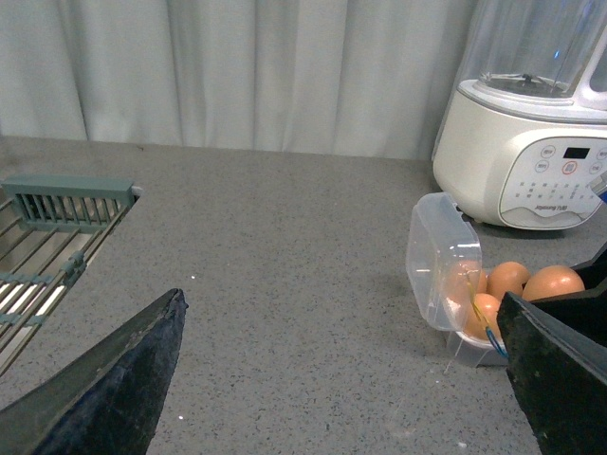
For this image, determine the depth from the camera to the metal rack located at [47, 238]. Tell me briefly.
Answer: It's about 57.8 centimeters away.
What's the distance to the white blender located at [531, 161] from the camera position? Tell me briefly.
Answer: Depth: 46.3 centimeters.
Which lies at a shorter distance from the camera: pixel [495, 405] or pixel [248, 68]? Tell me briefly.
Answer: Pixel [495, 405] is closest.
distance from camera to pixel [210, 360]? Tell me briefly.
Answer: 33.3 centimeters, roughly.
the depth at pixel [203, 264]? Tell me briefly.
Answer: I'd say 44.4 centimeters.
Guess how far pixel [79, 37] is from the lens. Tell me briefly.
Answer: The camera is 63.9 centimeters from pixel [79, 37].
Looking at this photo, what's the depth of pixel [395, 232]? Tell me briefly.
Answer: Somewhere near 53.0 centimeters.
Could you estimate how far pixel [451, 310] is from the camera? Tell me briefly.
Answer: About 31.8 centimeters.
